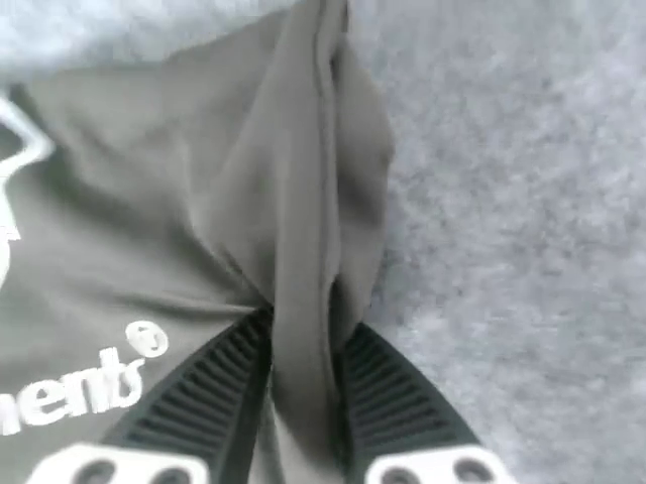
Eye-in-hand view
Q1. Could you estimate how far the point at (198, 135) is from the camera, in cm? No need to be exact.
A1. About 13 cm.

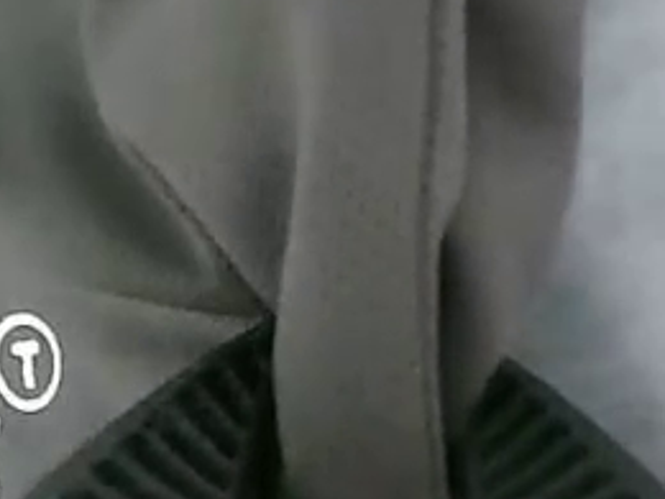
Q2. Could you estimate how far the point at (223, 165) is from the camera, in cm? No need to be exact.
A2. About 13 cm.

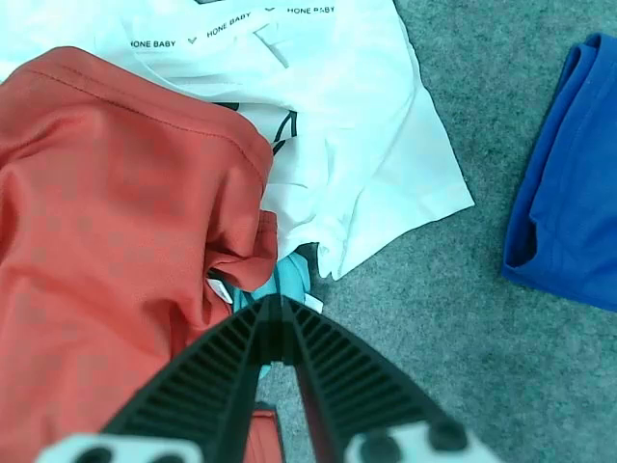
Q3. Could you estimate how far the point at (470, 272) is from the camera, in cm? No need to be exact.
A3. About 26 cm.

